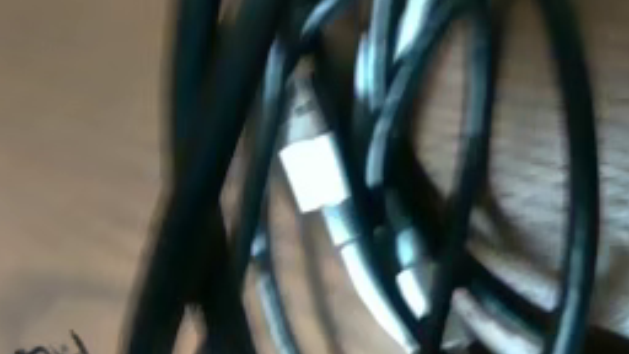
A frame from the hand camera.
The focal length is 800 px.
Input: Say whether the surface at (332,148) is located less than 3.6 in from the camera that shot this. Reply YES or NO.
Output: NO
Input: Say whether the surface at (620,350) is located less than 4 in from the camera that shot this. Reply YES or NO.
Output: NO
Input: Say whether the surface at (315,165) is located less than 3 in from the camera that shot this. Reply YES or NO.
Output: NO
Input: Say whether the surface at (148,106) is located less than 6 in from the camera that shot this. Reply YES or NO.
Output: NO
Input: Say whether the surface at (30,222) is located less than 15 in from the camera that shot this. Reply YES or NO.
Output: YES
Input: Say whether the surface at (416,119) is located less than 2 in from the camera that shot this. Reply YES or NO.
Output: NO
